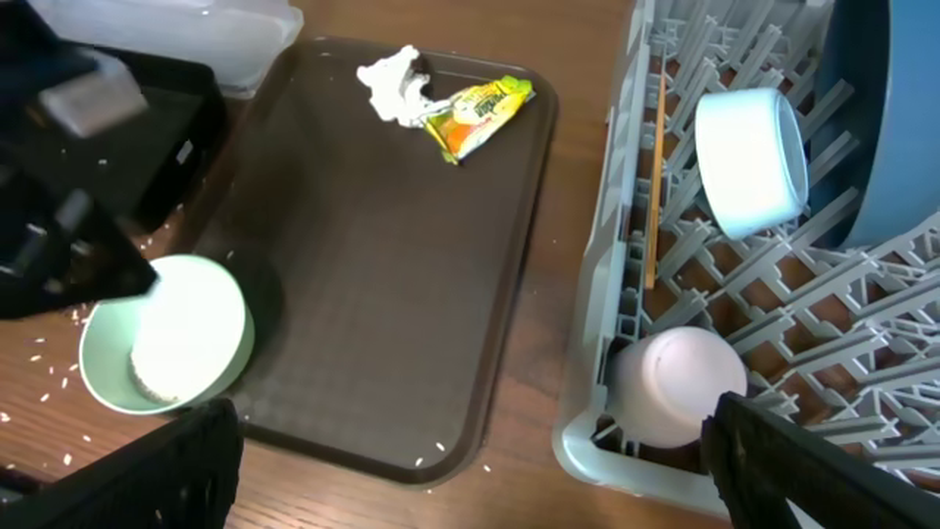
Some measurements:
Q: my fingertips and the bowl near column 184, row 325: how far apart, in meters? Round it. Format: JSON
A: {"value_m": 0.36}
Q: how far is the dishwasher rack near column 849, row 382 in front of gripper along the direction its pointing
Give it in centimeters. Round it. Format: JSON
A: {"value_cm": 21}
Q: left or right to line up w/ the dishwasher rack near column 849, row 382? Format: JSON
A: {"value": "right"}
